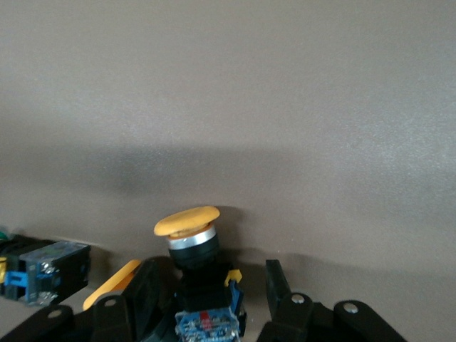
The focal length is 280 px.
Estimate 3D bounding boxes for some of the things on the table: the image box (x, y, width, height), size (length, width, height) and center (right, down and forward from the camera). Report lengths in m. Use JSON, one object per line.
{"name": "yellow plastic part", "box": [154, 206, 66, 31], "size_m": [0.033, 0.012, 0.031], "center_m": [-0.021, 0.029, 0.164]}

